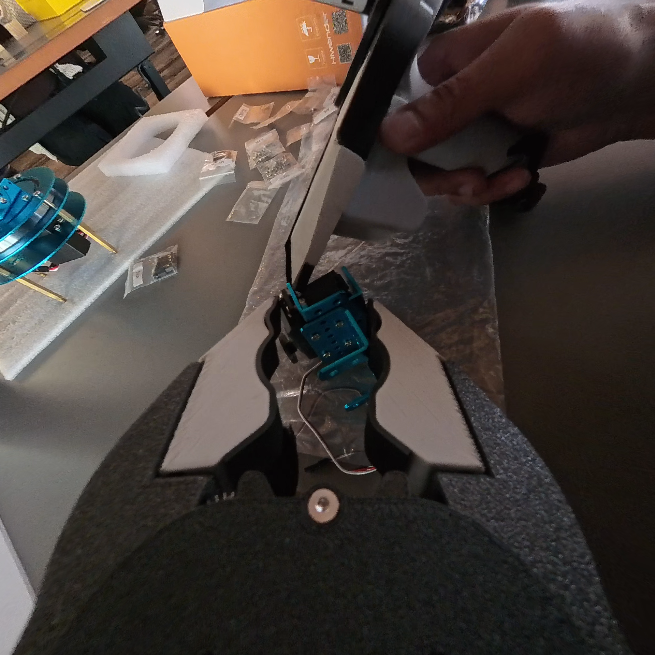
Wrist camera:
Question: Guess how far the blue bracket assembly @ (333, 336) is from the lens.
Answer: About 137 millimeters.

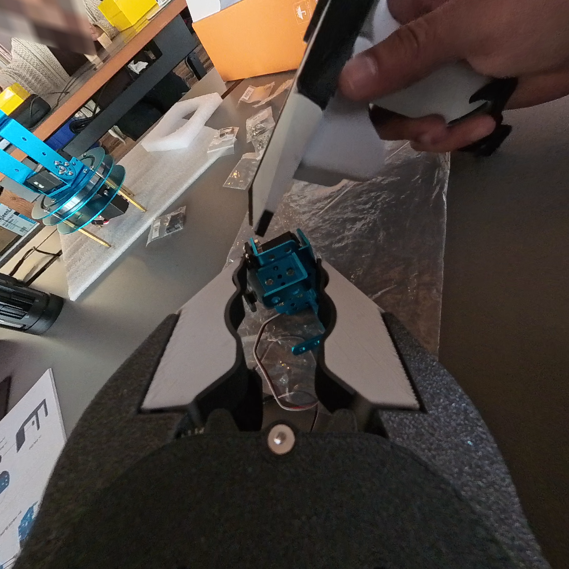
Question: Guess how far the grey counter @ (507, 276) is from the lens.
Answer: About 135 millimeters.

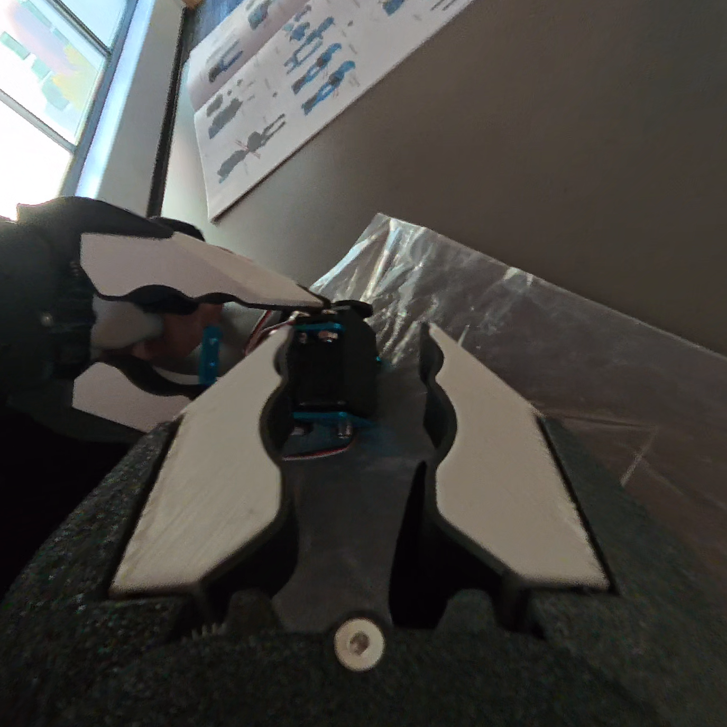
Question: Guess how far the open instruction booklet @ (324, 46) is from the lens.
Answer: About 375 millimeters.

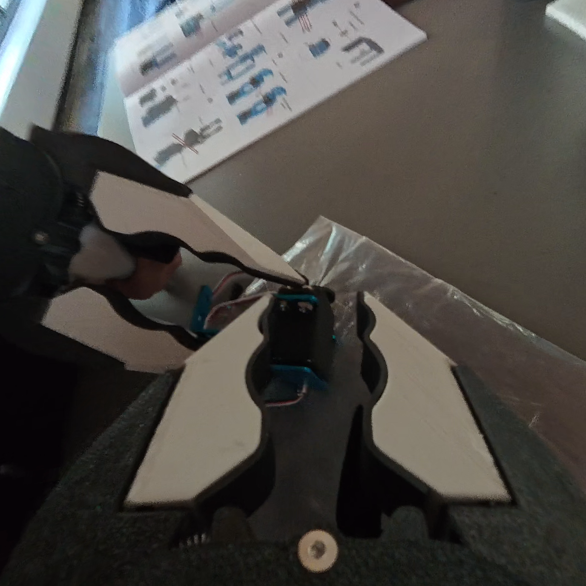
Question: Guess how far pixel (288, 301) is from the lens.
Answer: About 158 millimeters.

